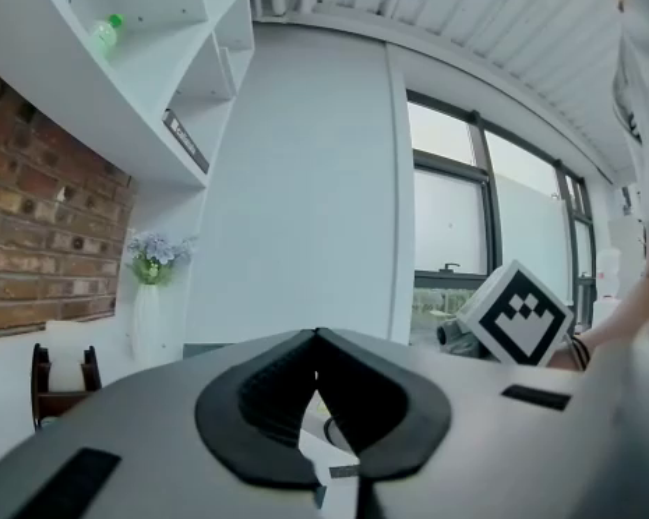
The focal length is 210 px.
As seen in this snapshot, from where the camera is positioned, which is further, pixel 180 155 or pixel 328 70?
pixel 328 70

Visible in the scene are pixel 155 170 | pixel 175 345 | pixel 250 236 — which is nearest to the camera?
pixel 155 170

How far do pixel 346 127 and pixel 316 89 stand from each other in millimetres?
297

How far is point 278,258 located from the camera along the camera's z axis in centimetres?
85.4

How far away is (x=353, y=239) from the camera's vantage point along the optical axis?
920 millimetres

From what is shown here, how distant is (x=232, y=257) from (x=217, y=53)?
713mm

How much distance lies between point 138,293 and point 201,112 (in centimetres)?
58.1

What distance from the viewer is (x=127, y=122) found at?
0.223m

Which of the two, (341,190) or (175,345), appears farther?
(341,190)

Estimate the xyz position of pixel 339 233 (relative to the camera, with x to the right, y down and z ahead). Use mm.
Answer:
(67, -112, 908)

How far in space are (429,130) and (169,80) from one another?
5.820ft

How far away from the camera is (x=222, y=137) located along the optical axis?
83.2 centimetres

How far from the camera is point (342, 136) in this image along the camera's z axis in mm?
937

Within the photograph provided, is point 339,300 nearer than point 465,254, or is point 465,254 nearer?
point 339,300

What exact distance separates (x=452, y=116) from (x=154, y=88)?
7.062ft

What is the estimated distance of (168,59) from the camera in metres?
0.239

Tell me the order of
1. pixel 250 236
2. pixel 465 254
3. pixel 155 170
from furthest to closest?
pixel 465 254
pixel 250 236
pixel 155 170

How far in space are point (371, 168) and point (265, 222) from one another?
0.574 meters

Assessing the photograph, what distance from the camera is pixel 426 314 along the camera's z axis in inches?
53.51

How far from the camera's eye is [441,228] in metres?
1.332

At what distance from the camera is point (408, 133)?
1.008 meters

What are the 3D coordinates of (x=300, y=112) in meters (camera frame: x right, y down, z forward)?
(-0.115, -0.742, 0.903)

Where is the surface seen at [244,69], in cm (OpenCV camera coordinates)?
(-29.3, -70.4, 56.1)
